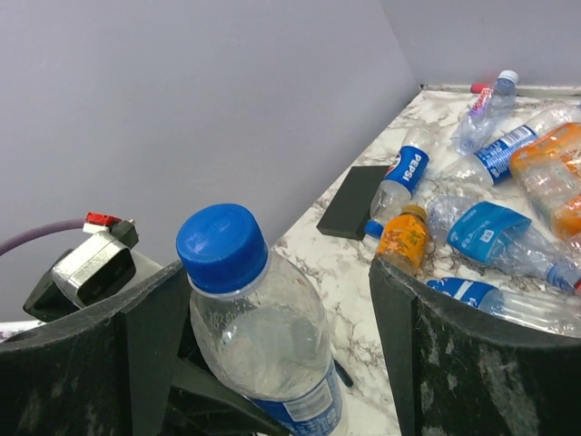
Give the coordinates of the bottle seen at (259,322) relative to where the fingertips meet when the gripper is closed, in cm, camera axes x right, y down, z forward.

(-1.0, 2.9, 1.9)

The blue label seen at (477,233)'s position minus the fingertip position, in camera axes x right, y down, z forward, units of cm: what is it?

(24.1, -0.3, 30.4)

